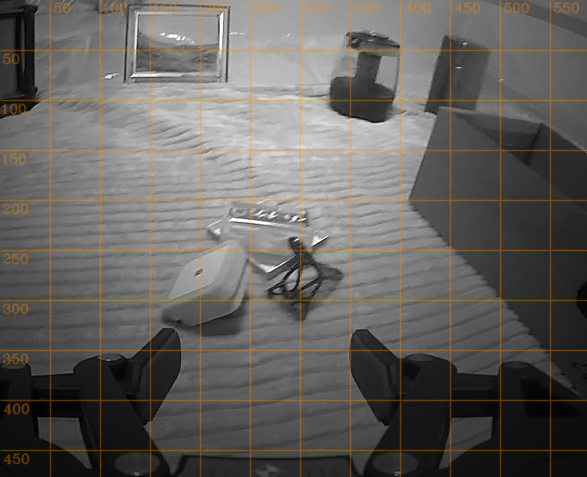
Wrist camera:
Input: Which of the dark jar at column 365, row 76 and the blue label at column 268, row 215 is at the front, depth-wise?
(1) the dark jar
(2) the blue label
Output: 2
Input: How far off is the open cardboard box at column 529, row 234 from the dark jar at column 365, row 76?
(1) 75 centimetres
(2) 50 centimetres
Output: 2
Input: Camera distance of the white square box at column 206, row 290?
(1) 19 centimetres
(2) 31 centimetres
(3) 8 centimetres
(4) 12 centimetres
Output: 2
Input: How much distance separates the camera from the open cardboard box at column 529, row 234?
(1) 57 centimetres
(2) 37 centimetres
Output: 2
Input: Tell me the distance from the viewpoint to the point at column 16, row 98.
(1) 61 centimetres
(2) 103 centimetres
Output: 1
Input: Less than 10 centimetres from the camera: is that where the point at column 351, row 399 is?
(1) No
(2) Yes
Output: 1
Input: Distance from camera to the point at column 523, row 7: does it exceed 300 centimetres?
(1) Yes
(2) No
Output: 2
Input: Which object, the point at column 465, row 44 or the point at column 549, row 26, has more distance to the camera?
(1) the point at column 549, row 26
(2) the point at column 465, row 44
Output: 1
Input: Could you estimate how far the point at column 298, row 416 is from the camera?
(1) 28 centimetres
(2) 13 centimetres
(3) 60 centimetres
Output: 1
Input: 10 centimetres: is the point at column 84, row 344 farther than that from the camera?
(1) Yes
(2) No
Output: 1
